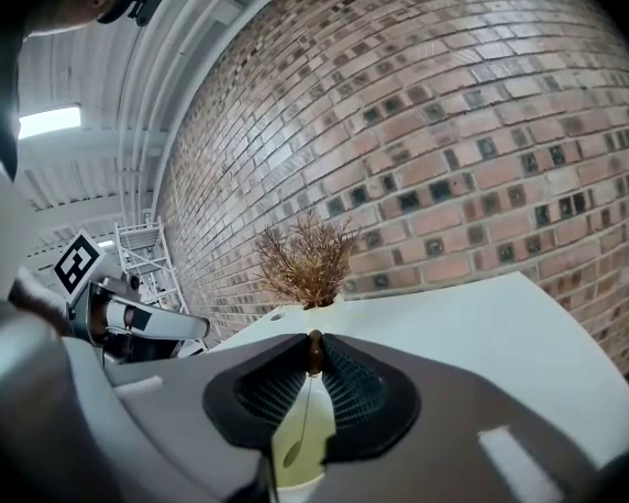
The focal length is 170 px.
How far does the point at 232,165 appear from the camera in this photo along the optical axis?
68.1cm

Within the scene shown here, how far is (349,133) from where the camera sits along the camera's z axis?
15.34 inches

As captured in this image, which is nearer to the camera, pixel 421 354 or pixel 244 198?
pixel 421 354

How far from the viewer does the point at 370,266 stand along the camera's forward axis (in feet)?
1.46

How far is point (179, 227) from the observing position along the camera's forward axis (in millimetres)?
1312

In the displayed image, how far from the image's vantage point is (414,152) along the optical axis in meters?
0.32

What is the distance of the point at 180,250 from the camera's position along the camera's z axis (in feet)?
4.67

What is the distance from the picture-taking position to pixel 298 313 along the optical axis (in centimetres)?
54.3

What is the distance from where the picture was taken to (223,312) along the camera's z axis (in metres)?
1.09

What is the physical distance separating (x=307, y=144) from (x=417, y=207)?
0.36m

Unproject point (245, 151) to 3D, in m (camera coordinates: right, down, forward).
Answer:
(-0.290, -0.426, 0.616)

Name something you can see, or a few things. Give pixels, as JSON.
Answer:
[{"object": "spoon", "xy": [291, 454]}, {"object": "cup", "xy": [313, 423]}]

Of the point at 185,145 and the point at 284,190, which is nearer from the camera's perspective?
the point at 284,190

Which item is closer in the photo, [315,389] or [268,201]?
[315,389]

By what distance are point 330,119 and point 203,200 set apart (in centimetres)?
88.8

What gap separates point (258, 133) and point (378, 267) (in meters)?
0.65

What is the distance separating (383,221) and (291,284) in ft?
0.90

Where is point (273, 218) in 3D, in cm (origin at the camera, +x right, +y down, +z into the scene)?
(-15.3, -12.5, 60.4)
